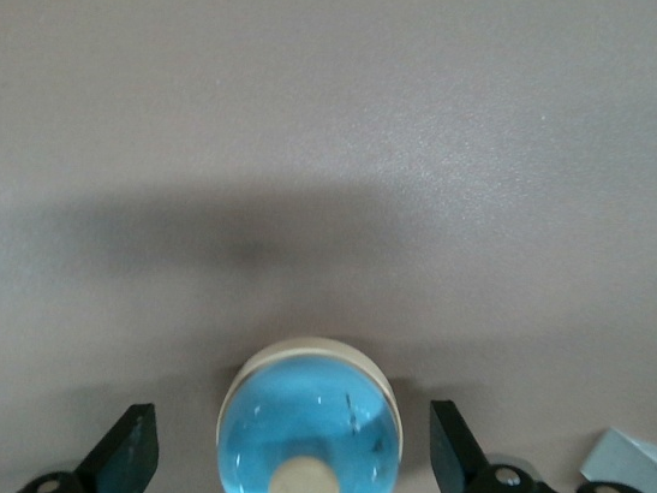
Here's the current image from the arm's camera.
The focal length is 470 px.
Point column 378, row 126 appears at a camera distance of 15.8 cm.
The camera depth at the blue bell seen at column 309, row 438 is 13.1 cm.
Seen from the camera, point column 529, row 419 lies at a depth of 16.6 cm.
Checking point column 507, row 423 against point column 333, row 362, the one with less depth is point column 333, row 362.
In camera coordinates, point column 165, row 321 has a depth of 16.5 cm.
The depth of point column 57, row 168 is 16.1 cm.
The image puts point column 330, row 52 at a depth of 15.7 cm.
